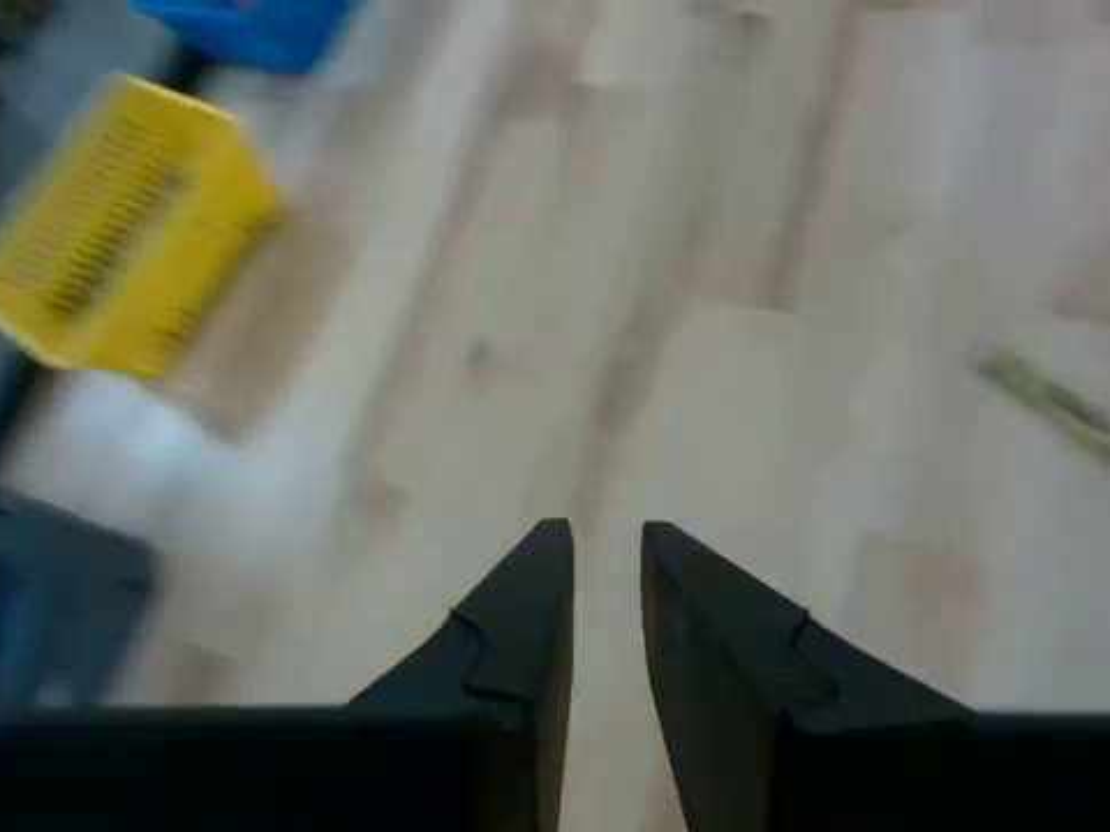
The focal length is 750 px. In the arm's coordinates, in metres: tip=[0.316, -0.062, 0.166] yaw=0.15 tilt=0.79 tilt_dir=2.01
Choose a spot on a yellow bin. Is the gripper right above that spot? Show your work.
Yellow bin: at (126, 183)
Spot straight below the gripper: (707, 661)
Error right in the image: about -0.311 m
Error up in the image: about 0.273 m
Image right, in the arm's axes = (cos(yaw), sin(yaw)) = (cos(0.15), sin(0.15)) = (0.989, 0.149)
Image up, in the arm's axes = (-sin(yaw), cos(yaw)) = (-0.149, 0.989)
Move = error right * image right + error up * image up = -0.311 * (0.989, 0.149) + 0.273 * (-0.149, 0.989) = (-0.348, 0.224) m
New position = tip + move = (0.316, -0.062) + (-0.348, 0.224) = (-0.032, 0.162) m
Length of the move = sqrt((-0.348)^2 + 0.224^2) = 0.414 m
Lined up (within 0.02 m)? 0.414 >= 0.02, so no
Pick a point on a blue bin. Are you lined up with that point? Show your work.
Blue bin: at (280, 38)
Spot straight below the gripper: (707, 661)
Error right in the image: about -0.207 m
Error up in the image: about 0.341 m
Image right, in the arm's axes = (cos(yaw), sin(yaw)) = (cos(0.15), sin(0.15)) = (0.989, 0.149)
Image up, in the arm's axes = (-sin(yaw), cos(yaw)) = (-0.149, 0.989)
Move = error right * image right + error up * image up = -0.207 * (0.989, 0.149) + 0.341 * (-0.149, 0.989) = (-0.256, 0.306) m
New position = tip + move = (0.316, -0.062) + (-0.256, 0.306) = (0.060, 0.244) m
Length of the move = sqrt((-0.256)^2 + 0.306^2) = 0.399 m
Lined up (within 0.02 m)? 0.399 >= 0.02, so no
